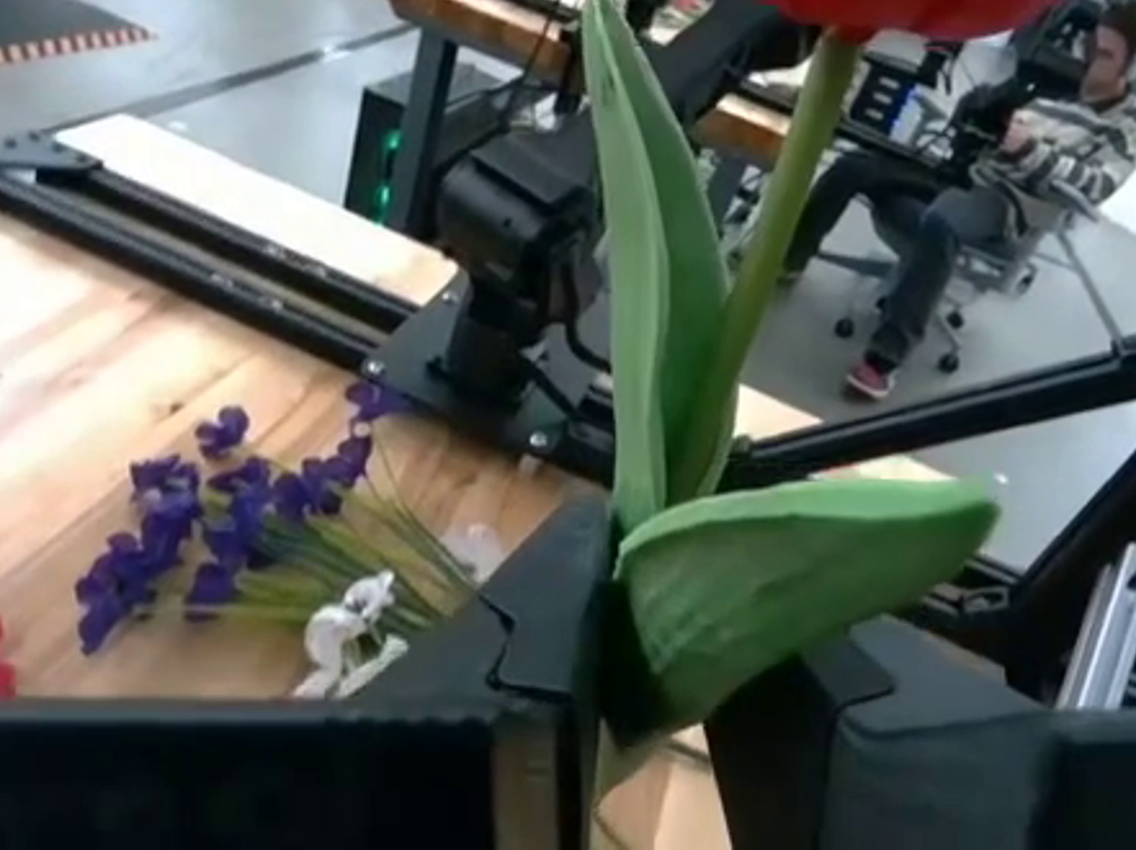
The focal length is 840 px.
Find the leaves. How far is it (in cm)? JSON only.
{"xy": [781, 578], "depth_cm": 6.9}
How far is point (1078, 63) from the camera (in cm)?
122.3
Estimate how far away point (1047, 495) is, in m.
2.281
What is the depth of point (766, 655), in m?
0.073
